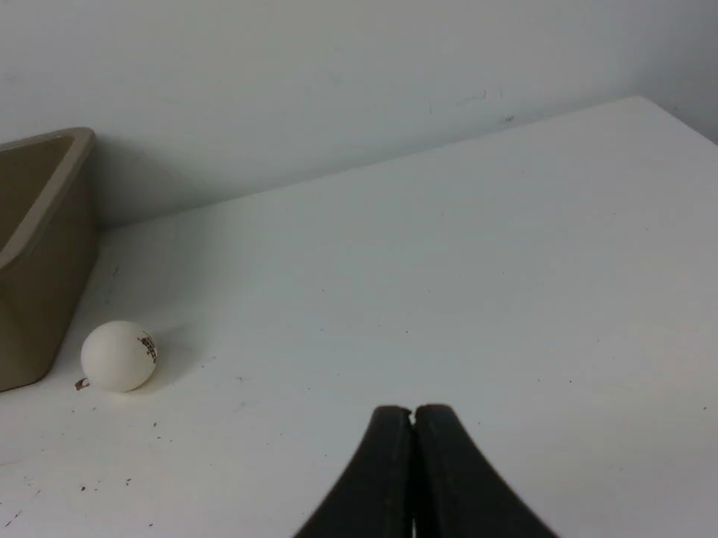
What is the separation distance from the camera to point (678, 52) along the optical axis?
1.894ft

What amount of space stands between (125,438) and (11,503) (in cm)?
5.9

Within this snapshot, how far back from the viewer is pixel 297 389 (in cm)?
36.9

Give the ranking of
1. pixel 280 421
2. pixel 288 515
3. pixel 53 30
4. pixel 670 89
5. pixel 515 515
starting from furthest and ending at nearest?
pixel 670 89
pixel 53 30
pixel 280 421
pixel 288 515
pixel 515 515

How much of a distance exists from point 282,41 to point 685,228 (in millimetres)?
324

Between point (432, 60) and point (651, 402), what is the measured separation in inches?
13.65

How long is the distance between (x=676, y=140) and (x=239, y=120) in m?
0.34

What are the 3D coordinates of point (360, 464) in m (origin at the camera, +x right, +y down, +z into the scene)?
(0.000, 0.027, 0.093)

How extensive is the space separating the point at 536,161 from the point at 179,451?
34.0 cm

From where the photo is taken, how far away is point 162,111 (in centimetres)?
55.0

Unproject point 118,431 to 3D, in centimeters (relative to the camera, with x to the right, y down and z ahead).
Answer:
(-12.9, 8.8, 37.3)

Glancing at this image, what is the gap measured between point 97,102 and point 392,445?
512 millimetres

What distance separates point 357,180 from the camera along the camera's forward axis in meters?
0.56

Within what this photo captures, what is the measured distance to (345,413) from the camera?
345 mm

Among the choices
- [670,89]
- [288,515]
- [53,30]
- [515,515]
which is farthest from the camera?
[670,89]

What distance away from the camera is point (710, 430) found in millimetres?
288

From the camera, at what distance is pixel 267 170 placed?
588 mm

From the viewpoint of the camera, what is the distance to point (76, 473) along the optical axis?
35.4 cm

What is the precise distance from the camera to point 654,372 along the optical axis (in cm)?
32.3

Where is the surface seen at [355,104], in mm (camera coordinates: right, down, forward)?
(-3, -137, 567)

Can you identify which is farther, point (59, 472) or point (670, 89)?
point (670, 89)

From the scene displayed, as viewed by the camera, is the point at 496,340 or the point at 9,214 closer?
the point at 496,340

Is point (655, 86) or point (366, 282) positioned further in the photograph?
point (655, 86)
